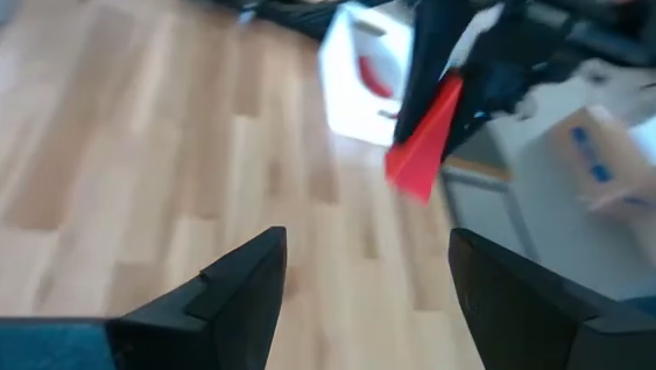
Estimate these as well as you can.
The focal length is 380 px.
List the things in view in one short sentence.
There are dark gripper fingers, a second dark gripper, a red object, a white box with something red in it, a wooden surface and a cardboard box.

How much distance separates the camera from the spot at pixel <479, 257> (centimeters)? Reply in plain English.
Depth: 8.7 cm.

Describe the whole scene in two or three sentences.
A wrist camera looks over a light wooden surface, with two dark gripper fingers at the bottom edge. Near the top, another dark gripper holds a red object close to a white box that has something red inside. The background on the right is blurry, with a cardboard box bearing a blue mark.

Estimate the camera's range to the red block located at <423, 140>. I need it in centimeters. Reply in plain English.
It's 18.9 cm away.

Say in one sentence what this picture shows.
A dark robotic gripper holds a red object above a wooden surface beside a white box, seen from between another gripper's fingers.

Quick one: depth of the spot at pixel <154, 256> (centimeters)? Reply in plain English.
33.2 cm, roughly.

